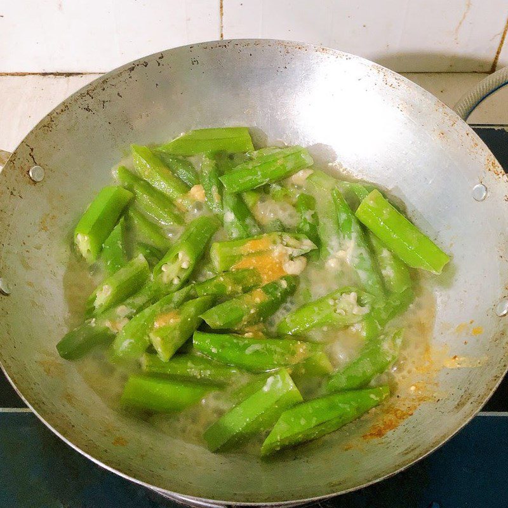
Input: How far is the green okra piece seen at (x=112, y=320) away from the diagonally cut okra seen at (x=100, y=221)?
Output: About 60mm.
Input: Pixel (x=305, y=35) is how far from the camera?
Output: About 521mm.
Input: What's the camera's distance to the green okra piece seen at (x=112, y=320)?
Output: About 412mm.
